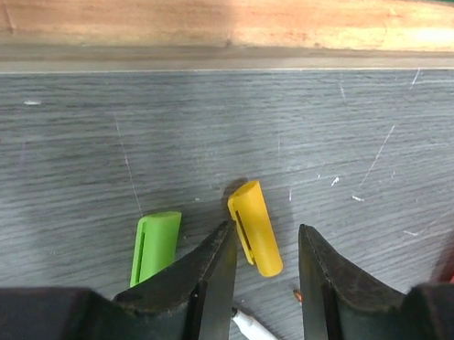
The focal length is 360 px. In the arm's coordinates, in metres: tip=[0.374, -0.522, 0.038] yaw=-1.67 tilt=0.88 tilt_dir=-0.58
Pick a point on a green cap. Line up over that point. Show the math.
Green cap: pixel (157, 229)
Going straight down, the gripper lands at: (265, 229)
Gap right in the picture ≈ -0.043 m
Gap up in the picture ≈ 0.005 m
Picture right, in the arm's axes = (cos(yaw), sin(yaw)) = (cos(-1.67), sin(-1.67)) = (-0.099, -0.995)
Picture up, in the arm's axes = (-sin(yaw), cos(yaw)) = (0.995, -0.099)
Move = gap right × picture right + gap up × picture up = -0.043 × (-0.099, -0.995) + 0.005 × (0.995, -0.099) = (0.009, 0.042) m
Target = tip + move = (0.374, -0.522) + (0.009, 0.042) = (0.383, -0.480) m
Length of the move = √(0.009² + 0.042²) = 0.043 m
Lined up already (within 0.02 m)? 0.043 ≥ 0.02, so no
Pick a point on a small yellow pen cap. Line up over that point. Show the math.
Small yellow pen cap: pixel (247, 207)
Going straight down, the gripper lands at: (265, 229)
Gap right in the picture ≈ -0.008 m
Gap up in the picture ≈ 0.011 m
Picture right, in the arm's axes = (cos(yaw), sin(yaw)) = (cos(-1.67), sin(-1.67)) = (-0.099, -0.995)
Picture up, in the arm's axes = (-sin(yaw), cos(yaw)) = (0.995, -0.099)
Move = gap right × picture right + gap up × picture up = -0.008 × (-0.099, -0.995) + 0.011 × (0.995, -0.099) = (0.012, 0.007) m
Target = tip + move = (0.374, -0.522) + (0.012, 0.007) = (0.386, -0.515) m
Length of the move = √(0.012² + 0.007²) = 0.014 m
Lined up already (within 0.02 m)? 0.014 < 0.02, so yes
